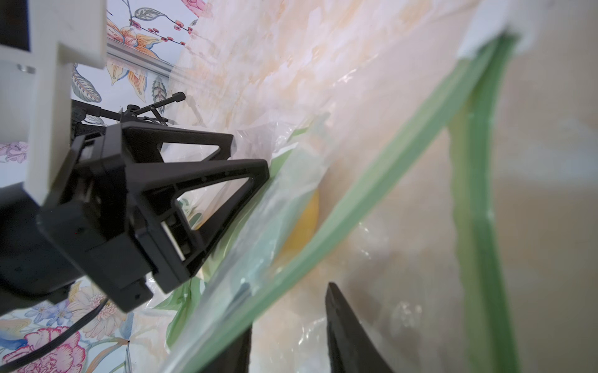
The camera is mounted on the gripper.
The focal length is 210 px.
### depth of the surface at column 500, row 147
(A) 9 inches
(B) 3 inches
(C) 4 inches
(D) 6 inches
(B) 3 inches

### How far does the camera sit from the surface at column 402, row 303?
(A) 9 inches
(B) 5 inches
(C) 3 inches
(C) 3 inches

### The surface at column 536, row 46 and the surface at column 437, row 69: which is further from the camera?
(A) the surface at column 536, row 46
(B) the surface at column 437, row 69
(B) the surface at column 437, row 69

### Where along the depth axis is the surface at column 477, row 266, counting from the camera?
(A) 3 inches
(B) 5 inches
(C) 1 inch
(A) 3 inches

